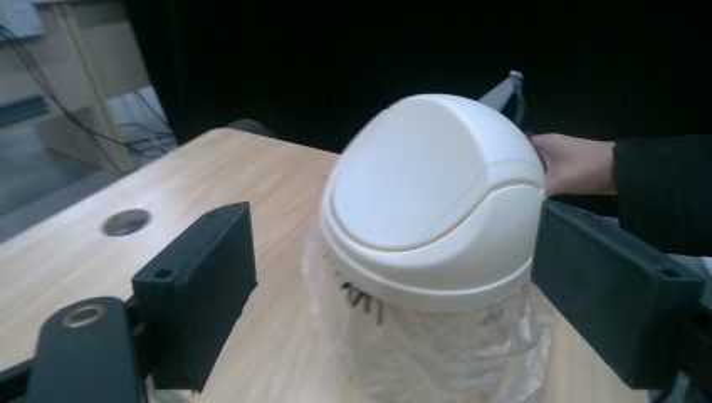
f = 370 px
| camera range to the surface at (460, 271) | 17.2 cm |
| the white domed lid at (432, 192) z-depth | 18.2 cm |
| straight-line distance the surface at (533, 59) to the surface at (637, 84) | 21.8 cm |
